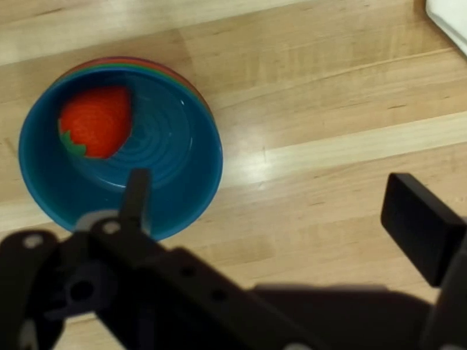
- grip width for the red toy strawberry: 47 mm
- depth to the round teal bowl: 302 mm
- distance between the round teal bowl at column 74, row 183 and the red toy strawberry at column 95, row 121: 67 mm
